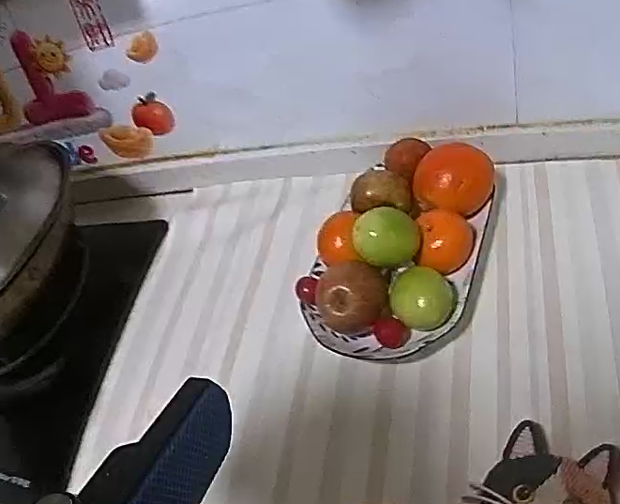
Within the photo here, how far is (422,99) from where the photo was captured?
24.55 inches

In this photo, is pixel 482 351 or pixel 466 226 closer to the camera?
pixel 482 351

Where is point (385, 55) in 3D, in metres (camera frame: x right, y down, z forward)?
(0.075, -0.209, 0.592)

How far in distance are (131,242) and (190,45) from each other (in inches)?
10.28

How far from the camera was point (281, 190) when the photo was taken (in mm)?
723

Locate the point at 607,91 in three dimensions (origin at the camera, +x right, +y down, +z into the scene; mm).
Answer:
(320, -178, 558)

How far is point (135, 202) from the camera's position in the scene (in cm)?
80.2

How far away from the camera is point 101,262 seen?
0.73 meters

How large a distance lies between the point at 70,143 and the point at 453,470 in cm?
66.9

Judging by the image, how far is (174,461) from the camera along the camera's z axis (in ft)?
0.34

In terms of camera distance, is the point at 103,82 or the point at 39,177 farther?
the point at 103,82

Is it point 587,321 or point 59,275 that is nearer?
point 587,321

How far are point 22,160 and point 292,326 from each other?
0.37 m

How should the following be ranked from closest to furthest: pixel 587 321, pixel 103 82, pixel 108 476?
pixel 108 476, pixel 587 321, pixel 103 82

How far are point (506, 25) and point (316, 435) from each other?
43.6cm

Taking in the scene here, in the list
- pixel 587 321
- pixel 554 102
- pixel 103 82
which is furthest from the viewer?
pixel 103 82

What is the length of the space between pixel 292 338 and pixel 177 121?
0.33 m

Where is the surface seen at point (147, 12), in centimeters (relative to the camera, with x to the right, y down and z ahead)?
(-19.8, -26.3, 60.7)

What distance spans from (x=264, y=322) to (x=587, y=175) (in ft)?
1.28

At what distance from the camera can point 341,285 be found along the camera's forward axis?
0.50 m

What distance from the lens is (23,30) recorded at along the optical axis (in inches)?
25.75

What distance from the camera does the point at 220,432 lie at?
0.12 m

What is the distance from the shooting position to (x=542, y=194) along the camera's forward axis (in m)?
0.59
